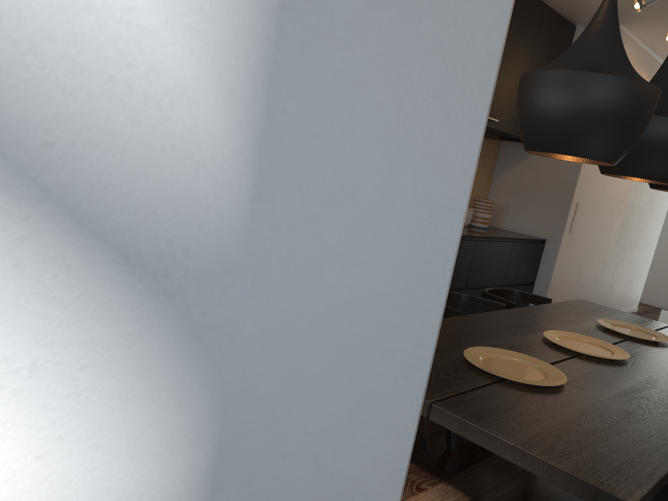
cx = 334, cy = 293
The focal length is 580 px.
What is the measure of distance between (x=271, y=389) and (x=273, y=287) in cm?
4

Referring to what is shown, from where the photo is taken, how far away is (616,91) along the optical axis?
63.4 inches

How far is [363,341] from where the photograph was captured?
25 centimetres

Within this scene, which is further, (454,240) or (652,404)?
(652,404)

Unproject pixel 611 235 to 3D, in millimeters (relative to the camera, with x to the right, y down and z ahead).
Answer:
(3008, -629, 6251)

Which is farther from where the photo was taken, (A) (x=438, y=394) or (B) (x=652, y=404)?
(B) (x=652, y=404)

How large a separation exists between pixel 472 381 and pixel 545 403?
0.73 feet

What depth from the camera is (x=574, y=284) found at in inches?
232

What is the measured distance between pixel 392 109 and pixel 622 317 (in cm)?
357

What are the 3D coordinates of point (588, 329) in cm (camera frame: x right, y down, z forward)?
(127, 18, 289)

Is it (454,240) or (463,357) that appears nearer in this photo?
(454,240)

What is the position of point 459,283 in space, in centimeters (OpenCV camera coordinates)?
(99, -8, 453)

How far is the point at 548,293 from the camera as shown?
216 inches

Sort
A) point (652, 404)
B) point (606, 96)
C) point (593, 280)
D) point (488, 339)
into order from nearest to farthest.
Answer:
point (606, 96) < point (652, 404) < point (488, 339) < point (593, 280)

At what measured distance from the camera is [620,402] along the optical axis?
1882 millimetres

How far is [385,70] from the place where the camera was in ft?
0.71

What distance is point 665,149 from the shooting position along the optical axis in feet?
7.04

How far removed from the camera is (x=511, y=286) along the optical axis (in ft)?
17.1

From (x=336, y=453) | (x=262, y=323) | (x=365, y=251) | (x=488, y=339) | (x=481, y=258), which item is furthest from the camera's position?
(x=481, y=258)

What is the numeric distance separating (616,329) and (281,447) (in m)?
3.14

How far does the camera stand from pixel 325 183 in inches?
8.3

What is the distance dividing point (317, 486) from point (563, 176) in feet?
18.3

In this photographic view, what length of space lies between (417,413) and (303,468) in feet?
0.27
